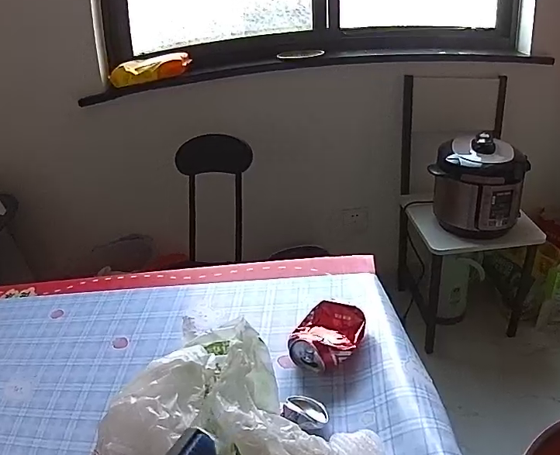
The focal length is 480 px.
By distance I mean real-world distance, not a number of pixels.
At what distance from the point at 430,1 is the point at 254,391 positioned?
155.8 cm

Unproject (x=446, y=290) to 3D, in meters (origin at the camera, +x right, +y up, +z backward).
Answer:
(0.569, -0.213, -1.561)

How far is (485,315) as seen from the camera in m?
1.643

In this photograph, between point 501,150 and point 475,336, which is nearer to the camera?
point 501,150

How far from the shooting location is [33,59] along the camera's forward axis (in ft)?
4.427

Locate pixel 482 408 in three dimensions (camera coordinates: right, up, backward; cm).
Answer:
(60.3, -55.1, -128.6)

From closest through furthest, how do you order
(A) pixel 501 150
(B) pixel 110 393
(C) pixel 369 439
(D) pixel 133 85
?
1. (C) pixel 369 439
2. (B) pixel 110 393
3. (A) pixel 501 150
4. (D) pixel 133 85

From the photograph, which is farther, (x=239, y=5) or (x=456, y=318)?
(x=456, y=318)

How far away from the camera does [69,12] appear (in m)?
1.297

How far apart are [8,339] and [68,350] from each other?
161 millimetres

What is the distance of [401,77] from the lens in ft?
4.833

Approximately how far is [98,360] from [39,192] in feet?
3.681

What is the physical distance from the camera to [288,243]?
175.6 cm

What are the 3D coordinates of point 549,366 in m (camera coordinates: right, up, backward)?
(0.897, -0.462, -1.374)

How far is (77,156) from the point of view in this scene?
1.514m

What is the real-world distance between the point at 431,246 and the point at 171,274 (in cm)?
81.5

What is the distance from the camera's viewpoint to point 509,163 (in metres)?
1.224

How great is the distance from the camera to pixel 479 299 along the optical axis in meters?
1.727

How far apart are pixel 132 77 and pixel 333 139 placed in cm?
69.4

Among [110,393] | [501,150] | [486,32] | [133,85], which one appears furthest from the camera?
[486,32]

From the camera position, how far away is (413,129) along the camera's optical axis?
5.110ft

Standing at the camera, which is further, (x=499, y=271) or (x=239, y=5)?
(x=499, y=271)

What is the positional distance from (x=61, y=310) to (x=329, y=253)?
3.776 feet
